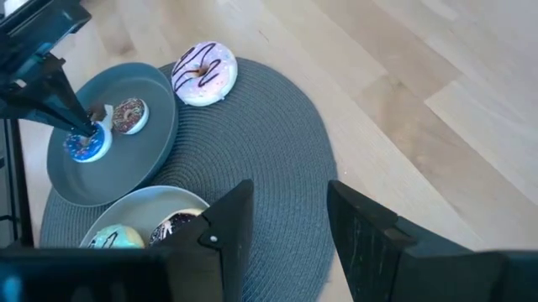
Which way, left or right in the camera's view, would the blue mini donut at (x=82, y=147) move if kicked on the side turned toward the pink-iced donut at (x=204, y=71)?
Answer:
Left.
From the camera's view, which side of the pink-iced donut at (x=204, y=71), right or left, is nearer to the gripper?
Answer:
Right.
